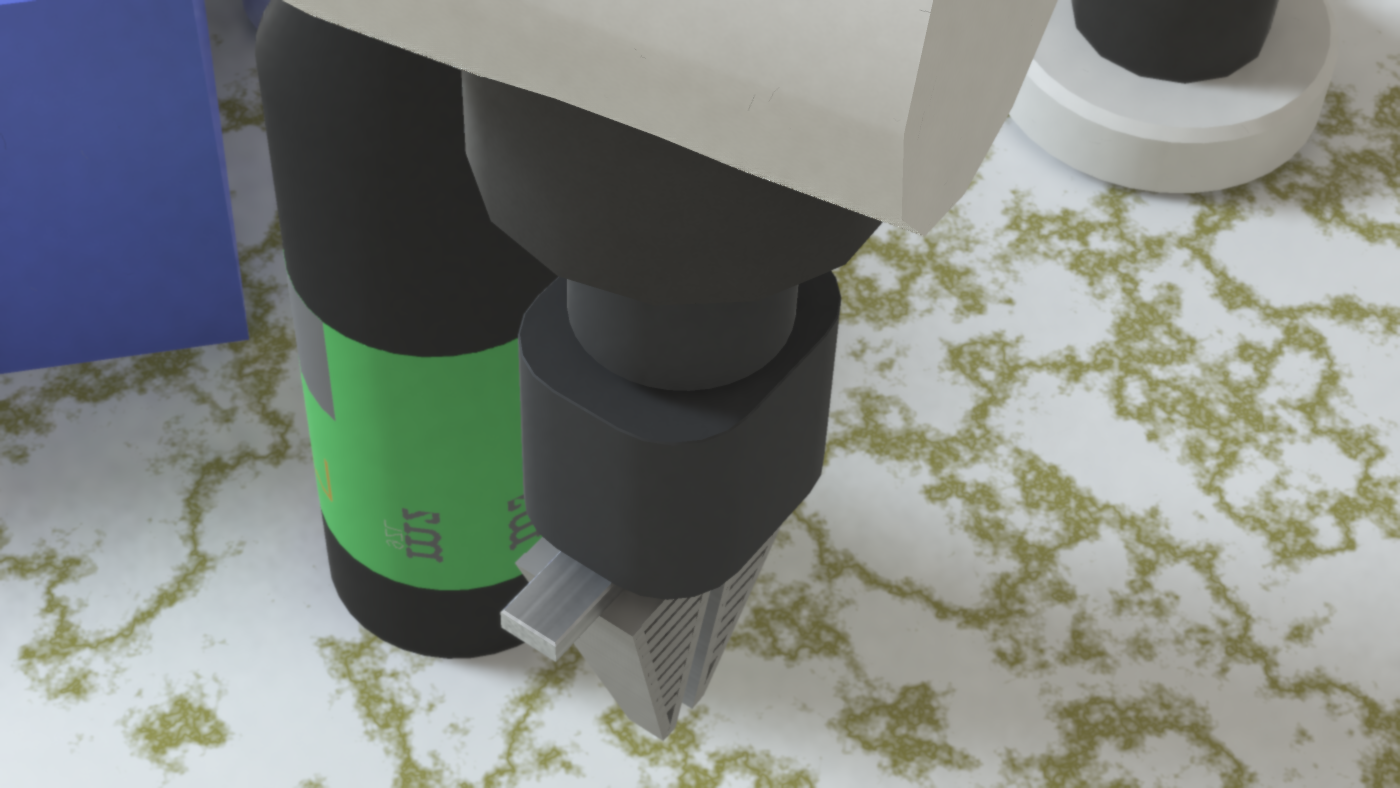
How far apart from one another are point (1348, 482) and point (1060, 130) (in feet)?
0.571

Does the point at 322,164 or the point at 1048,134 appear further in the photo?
the point at 1048,134

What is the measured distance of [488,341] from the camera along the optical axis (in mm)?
697

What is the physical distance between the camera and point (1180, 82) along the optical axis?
944mm

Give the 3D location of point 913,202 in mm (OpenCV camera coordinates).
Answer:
(31, -28, 367)

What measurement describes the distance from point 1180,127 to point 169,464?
38.4 cm

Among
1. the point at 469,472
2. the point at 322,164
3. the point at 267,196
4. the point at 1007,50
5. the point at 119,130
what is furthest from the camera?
the point at 267,196

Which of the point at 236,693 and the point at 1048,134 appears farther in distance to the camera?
the point at 1048,134

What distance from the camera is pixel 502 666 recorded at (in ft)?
2.682

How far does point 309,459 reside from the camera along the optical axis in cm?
86.6

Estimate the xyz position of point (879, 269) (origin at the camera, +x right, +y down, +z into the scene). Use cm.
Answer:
(6.6, -4.6, 92.8)

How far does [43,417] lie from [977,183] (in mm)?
353

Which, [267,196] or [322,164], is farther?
[267,196]

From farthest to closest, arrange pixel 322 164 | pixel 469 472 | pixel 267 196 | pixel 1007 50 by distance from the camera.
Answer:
pixel 267 196
pixel 469 472
pixel 322 164
pixel 1007 50

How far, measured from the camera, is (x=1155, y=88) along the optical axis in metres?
0.942

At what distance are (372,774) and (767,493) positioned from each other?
0.343 m

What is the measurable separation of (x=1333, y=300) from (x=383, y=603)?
36.9 centimetres

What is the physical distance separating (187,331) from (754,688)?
24.1cm

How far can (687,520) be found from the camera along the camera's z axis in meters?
0.469

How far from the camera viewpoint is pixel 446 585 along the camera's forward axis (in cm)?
78.5

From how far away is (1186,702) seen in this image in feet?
2.682

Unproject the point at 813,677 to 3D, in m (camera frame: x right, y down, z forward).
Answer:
(0.037, 0.092, 0.819)

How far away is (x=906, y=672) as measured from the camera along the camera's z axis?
2.694 feet
